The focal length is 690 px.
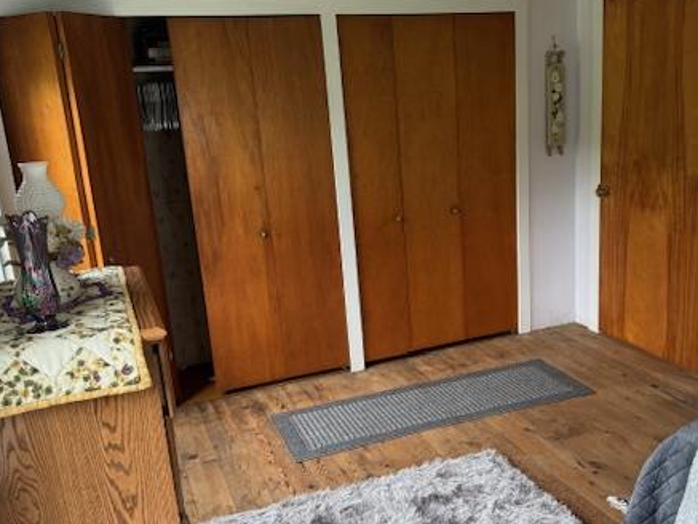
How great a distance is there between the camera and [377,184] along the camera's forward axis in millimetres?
3867

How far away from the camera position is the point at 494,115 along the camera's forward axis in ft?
13.1

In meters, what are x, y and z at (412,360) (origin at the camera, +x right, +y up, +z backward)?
(0.38, -0.58, -4.09)

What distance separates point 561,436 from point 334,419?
3.56 feet

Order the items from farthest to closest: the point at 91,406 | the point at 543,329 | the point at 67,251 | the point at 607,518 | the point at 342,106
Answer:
the point at 543,329 → the point at 342,106 → the point at 607,518 → the point at 67,251 → the point at 91,406

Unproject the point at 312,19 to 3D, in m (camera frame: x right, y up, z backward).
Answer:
(-0.18, 1.23, -3.60)

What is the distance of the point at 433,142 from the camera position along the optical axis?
3.91m

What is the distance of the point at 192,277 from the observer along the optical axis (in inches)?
161

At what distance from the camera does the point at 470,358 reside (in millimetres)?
4029

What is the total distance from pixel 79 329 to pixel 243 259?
216 centimetres

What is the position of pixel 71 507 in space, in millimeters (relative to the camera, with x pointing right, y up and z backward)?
(-604, -537, -1552)

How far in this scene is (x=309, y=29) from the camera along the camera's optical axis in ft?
11.8

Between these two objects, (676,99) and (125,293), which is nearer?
(125,293)

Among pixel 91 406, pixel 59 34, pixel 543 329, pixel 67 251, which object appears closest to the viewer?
pixel 91 406

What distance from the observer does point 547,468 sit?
274cm

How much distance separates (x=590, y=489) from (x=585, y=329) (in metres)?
1.92

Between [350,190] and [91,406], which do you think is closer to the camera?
[91,406]

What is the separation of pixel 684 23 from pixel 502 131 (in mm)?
1113

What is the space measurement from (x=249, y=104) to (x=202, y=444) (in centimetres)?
168

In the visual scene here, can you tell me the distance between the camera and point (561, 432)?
303 centimetres

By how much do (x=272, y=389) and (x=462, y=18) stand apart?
2.30 meters

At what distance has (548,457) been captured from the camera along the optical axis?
9.26 feet
